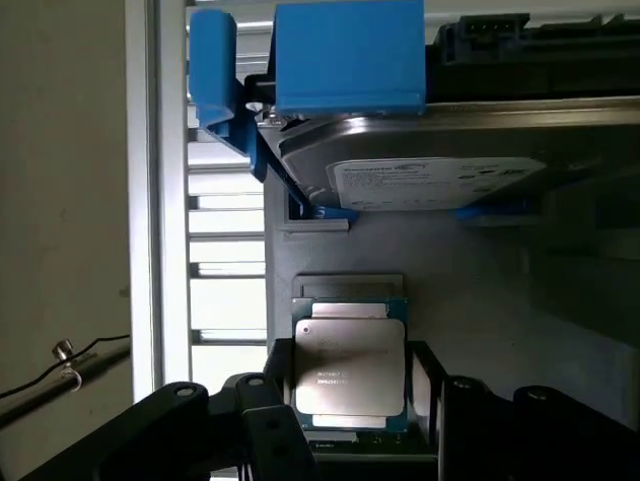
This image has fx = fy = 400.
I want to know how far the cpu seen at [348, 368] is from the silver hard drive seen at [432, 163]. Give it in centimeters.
7.7 cm

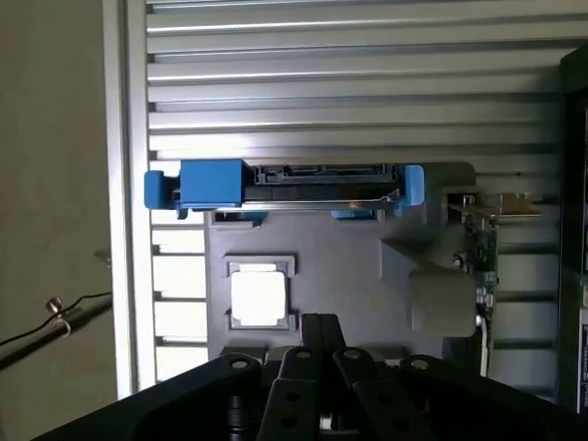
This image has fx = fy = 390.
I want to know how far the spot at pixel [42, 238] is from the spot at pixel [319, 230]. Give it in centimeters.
124.8 cm

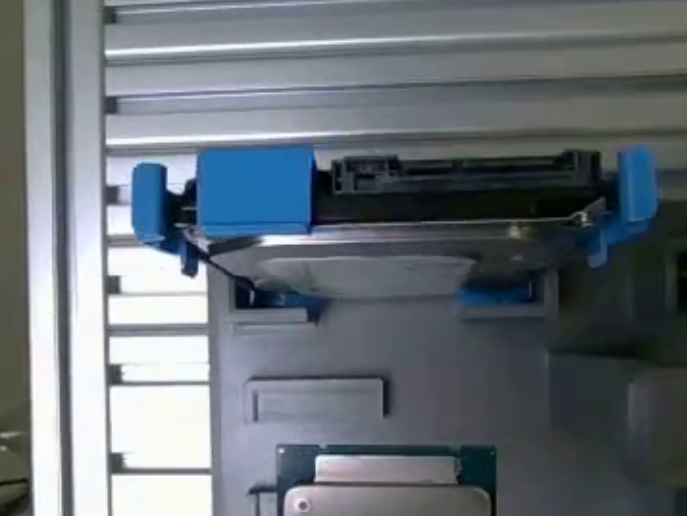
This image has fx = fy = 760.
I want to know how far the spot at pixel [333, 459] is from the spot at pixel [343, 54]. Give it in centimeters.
23.3 cm

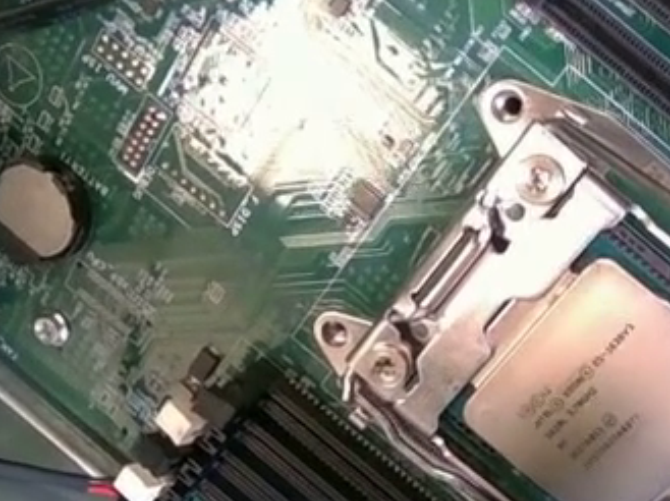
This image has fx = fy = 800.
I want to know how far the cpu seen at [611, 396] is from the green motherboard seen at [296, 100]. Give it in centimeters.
8.0 cm

